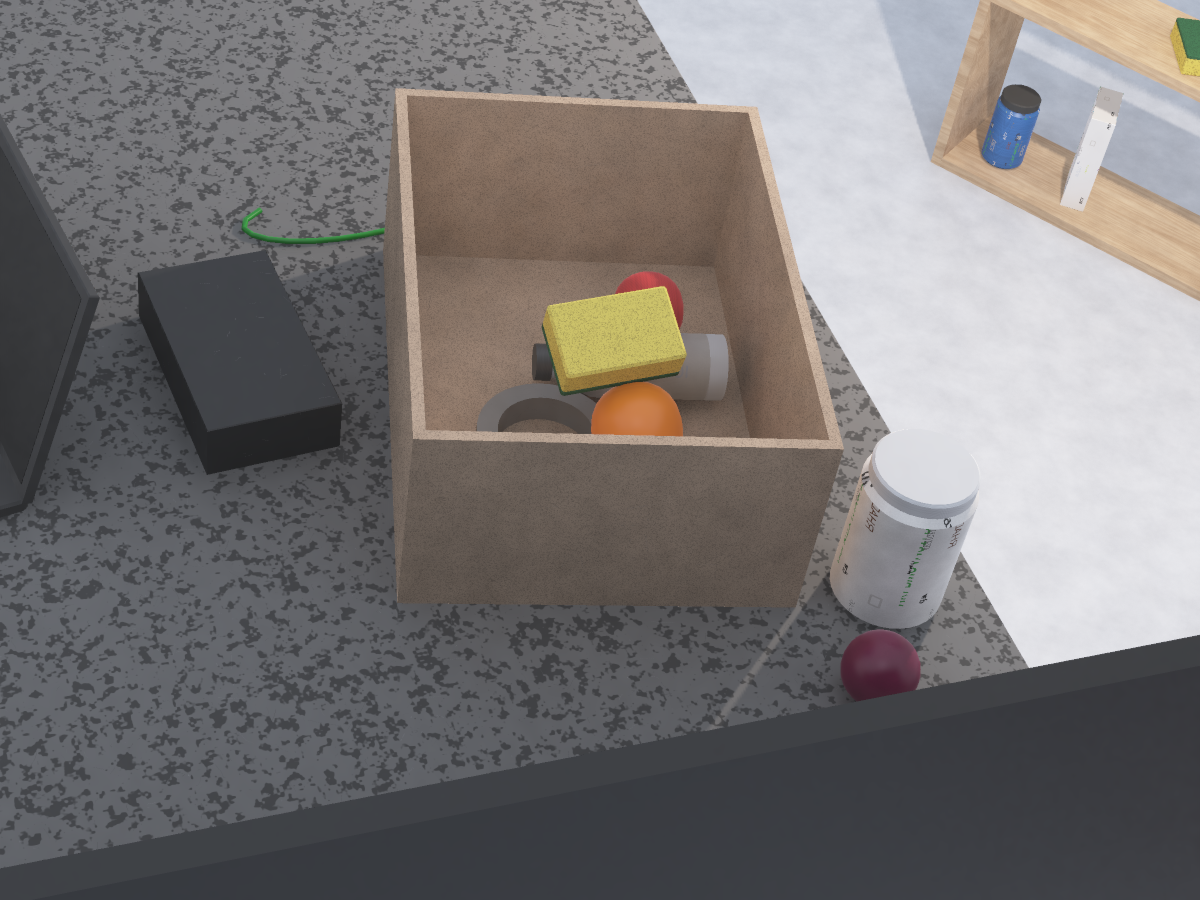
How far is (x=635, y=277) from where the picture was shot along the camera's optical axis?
1.634m

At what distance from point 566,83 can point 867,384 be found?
108.2 centimetres

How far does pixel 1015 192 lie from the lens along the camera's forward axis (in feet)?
10.880

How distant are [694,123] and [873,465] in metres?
0.382

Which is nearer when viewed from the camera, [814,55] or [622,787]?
[622,787]

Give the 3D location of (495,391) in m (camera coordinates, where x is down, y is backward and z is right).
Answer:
(-0.047, -1.682, -0.085)

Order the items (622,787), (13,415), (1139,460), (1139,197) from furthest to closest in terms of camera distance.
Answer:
(1139,197), (1139,460), (13,415), (622,787)

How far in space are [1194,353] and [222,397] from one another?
1.947 meters

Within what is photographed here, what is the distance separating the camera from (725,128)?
1.724 meters

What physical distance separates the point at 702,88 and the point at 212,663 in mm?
2164

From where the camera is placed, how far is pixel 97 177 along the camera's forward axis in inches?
71.29

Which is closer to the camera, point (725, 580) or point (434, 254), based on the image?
point (725, 580)

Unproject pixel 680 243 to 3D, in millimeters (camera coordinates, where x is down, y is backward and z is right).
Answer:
(-180, -1809, 70)

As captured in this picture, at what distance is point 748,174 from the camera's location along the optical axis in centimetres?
171.0

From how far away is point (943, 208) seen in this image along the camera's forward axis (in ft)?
10.793

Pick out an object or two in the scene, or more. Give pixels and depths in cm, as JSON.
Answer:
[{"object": "ball", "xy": [879, 665], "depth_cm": 146.5}, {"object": "sponge", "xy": [613, 340], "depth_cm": 155.6}]

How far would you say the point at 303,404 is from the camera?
1.578 m

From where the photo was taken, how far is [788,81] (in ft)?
11.427
